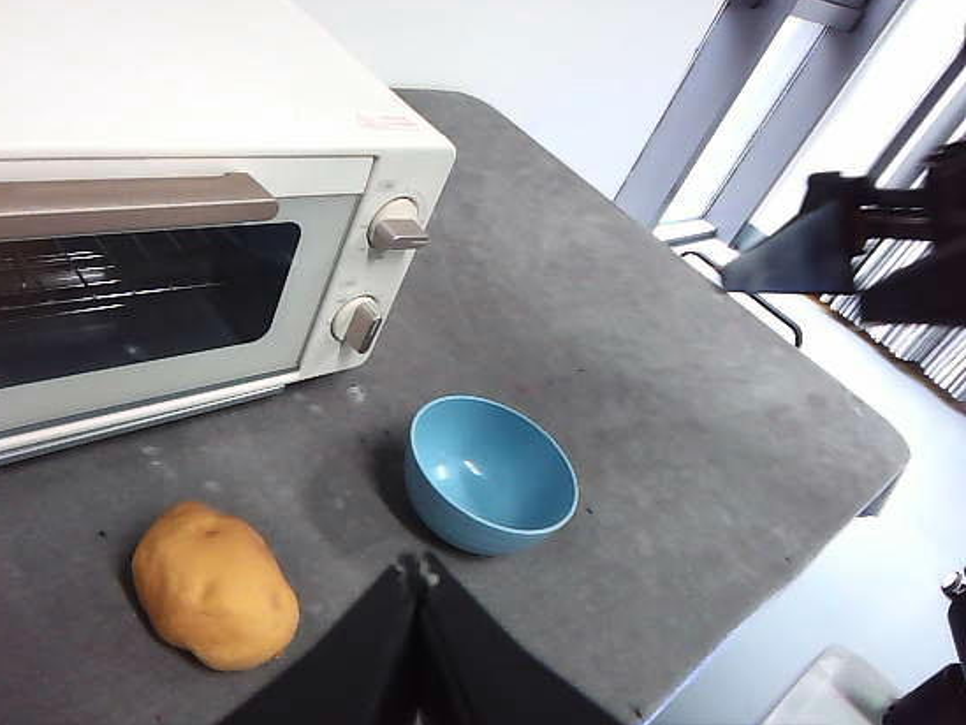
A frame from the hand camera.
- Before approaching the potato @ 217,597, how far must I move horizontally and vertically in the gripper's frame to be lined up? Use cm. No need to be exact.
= left by 9 and down by 14
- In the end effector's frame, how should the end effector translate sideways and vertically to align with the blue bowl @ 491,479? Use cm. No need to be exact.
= right by 5 and down by 17
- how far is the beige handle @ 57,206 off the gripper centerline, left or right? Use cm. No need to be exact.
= left by 14
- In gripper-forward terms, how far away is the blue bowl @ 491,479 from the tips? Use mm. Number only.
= 409
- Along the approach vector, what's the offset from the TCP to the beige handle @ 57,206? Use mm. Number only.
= 214
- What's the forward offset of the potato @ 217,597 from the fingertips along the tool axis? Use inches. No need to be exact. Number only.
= 9
